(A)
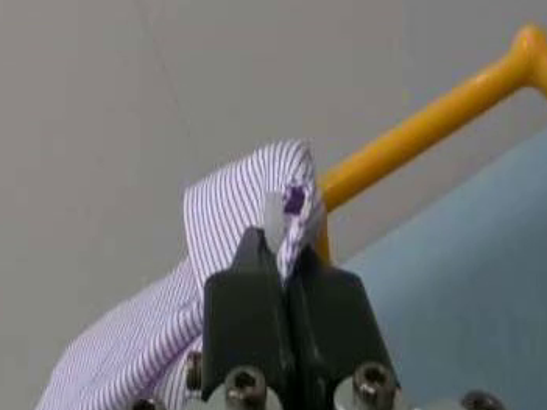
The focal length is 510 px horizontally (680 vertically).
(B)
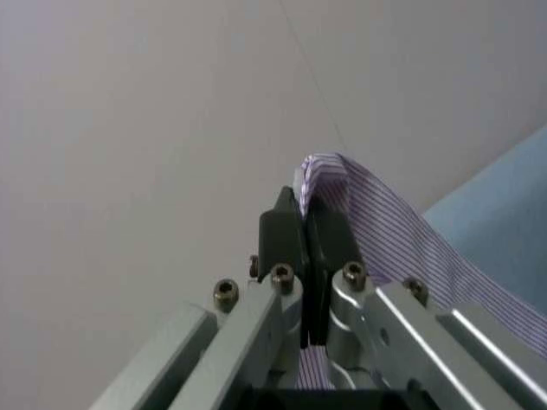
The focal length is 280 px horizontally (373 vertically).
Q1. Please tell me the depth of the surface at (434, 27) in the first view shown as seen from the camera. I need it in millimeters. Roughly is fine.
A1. 638 millimeters

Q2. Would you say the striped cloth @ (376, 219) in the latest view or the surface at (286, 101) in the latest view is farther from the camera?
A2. the surface at (286, 101) in the latest view

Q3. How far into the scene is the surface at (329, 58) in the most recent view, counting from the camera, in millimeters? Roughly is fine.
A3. 503 millimeters

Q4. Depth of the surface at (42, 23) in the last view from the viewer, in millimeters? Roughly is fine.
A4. 508 millimeters

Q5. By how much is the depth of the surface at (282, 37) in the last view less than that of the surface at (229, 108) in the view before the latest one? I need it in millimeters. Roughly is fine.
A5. 93 millimeters

